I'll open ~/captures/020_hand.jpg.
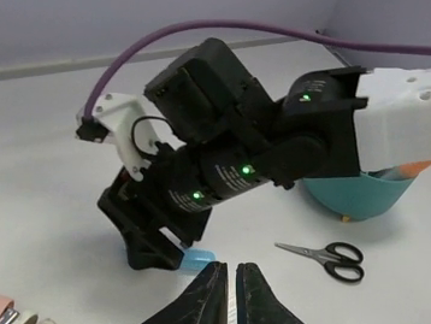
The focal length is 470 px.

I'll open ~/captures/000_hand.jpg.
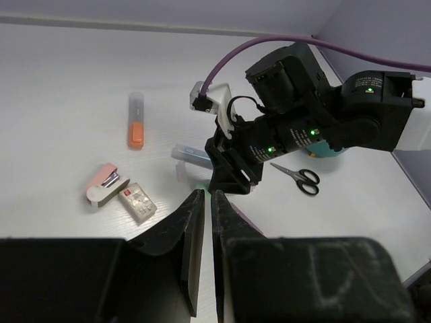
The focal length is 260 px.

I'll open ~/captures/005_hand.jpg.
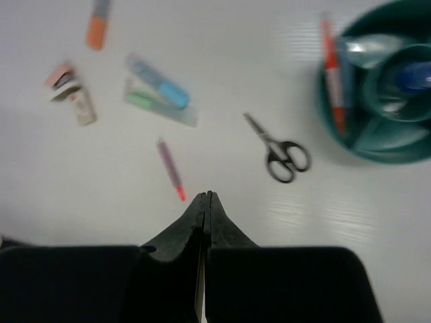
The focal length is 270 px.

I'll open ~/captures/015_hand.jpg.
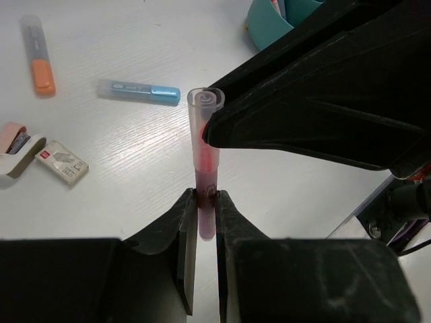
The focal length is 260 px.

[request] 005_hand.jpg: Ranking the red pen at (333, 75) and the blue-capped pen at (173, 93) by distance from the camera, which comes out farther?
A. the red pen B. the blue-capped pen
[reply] B.
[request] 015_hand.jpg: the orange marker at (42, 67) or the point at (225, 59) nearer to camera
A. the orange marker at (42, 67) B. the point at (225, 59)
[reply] A.
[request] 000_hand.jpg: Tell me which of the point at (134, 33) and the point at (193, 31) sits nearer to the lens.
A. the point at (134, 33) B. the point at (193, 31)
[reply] A.
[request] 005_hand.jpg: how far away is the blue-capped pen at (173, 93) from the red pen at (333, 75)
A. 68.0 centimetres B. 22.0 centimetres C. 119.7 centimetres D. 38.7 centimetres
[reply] B.
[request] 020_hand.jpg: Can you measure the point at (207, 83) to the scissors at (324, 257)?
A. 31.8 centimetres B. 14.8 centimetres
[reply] A.
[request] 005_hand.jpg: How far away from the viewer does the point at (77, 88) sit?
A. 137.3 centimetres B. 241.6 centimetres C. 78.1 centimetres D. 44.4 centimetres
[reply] D.
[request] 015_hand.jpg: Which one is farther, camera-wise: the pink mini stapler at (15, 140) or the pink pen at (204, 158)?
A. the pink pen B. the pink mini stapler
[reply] B.
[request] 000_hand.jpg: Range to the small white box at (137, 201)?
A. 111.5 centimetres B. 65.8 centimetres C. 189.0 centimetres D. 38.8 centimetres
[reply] D.
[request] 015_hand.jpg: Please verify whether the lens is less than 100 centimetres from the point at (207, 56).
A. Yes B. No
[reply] A.
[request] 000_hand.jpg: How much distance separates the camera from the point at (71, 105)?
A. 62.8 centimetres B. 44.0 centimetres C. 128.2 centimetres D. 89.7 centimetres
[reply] B.
